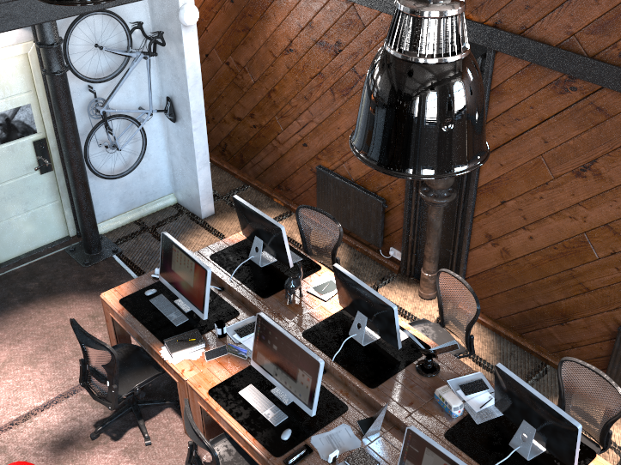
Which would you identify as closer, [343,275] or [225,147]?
[343,275]

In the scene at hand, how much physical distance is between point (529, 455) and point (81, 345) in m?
3.47

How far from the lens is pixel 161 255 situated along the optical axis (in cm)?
658

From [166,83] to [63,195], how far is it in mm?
1645

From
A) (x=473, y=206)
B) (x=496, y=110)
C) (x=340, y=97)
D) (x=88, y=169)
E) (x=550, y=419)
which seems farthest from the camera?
(x=88, y=169)

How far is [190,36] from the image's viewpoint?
785 centimetres

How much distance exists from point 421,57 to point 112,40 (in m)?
6.40

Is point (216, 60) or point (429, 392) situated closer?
point (429, 392)

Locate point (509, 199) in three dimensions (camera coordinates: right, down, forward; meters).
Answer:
(1.75, -0.29, 6.61)

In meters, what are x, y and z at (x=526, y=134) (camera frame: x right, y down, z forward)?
(1.78, -0.81, 6.21)

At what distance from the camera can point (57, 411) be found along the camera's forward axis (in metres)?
6.57

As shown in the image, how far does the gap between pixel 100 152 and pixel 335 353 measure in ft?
12.0

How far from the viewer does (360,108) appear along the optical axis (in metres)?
2.37

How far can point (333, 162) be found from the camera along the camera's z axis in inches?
326

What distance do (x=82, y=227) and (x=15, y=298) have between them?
3.23ft

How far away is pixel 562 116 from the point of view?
232 inches

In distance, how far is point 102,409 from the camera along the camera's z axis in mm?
6572

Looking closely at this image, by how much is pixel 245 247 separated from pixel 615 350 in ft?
11.3

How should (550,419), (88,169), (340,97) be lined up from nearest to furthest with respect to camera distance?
(550,419) < (340,97) < (88,169)

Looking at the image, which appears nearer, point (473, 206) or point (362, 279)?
point (473, 206)

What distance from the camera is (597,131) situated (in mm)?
5695

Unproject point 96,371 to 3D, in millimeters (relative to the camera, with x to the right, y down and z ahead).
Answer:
(-1665, 1090, 6044)

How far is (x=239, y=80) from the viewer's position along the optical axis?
29.7ft
